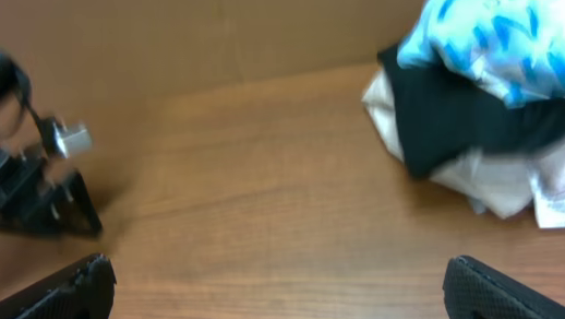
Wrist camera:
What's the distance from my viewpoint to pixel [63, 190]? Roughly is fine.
Close to 35 cm.
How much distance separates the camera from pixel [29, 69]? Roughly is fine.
Approximately 62 cm.
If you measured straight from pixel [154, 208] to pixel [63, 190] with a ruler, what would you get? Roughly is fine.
My estimate is 13 cm.
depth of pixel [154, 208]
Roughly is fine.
Roughly 46 cm from the viewpoint.
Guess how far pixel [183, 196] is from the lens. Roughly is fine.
46 cm, roughly.
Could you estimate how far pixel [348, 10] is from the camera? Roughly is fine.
Depth: 54 cm.
